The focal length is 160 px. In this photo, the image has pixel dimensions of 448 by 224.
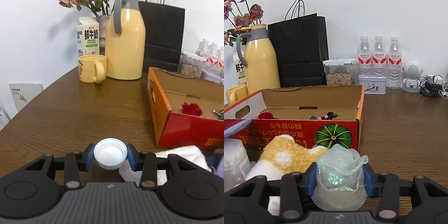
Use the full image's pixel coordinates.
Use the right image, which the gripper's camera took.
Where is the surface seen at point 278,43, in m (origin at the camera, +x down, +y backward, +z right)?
(-0.304, -0.640, -0.247)

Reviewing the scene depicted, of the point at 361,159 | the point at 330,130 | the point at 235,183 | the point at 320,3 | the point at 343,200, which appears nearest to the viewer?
the point at 343,200

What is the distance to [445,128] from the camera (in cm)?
33.0

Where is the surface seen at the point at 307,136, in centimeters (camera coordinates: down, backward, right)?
(3.8, -25.5, -4.6)

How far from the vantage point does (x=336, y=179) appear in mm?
117

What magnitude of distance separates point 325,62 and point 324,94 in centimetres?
20.2

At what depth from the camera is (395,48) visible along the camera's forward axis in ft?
1.99

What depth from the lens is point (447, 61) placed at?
0.59m

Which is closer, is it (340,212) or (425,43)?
(340,212)

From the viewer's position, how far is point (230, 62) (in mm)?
846

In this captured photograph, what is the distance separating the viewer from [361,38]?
0.63 m

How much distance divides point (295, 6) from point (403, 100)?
64.2 cm

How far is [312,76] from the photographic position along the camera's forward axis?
65.0cm

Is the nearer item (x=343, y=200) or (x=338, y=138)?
(x=343, y=200)

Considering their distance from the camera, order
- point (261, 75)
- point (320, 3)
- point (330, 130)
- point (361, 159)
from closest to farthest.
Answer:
point (361, 159)
point (330, 130)
point (261, 75)
point (320, 3)

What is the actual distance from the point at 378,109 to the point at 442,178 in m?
0.29

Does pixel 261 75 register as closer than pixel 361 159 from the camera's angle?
No

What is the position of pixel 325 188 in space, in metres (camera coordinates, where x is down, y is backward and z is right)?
(0.058, -0.115, -0.008)

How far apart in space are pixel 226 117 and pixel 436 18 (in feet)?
2.78

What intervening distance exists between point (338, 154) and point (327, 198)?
0.04 m

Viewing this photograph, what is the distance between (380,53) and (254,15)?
520mm

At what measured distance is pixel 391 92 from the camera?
2.032 feet

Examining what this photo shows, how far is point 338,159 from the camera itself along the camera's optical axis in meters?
0.13
